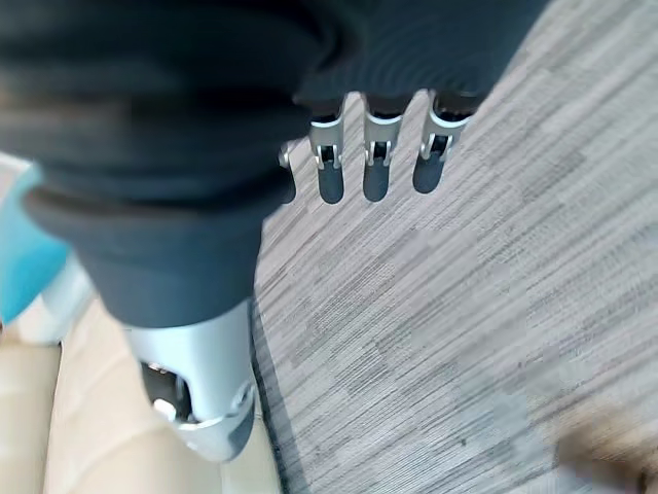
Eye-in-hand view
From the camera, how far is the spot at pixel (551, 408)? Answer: Somewhere near 522 mm.
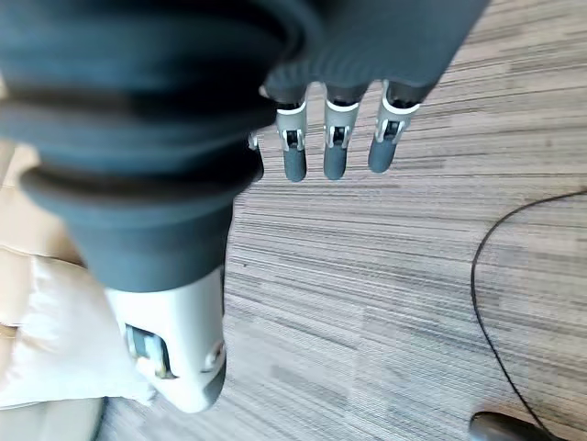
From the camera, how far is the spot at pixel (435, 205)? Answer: Somewhere near 619 mm.
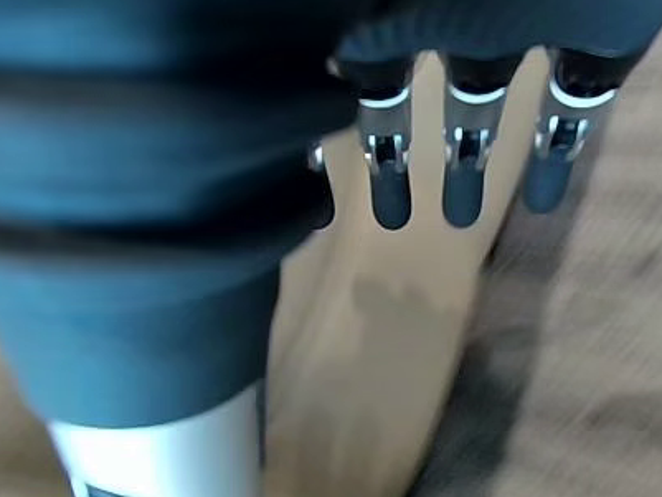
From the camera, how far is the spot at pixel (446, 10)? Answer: Somewhere near 69 mm.
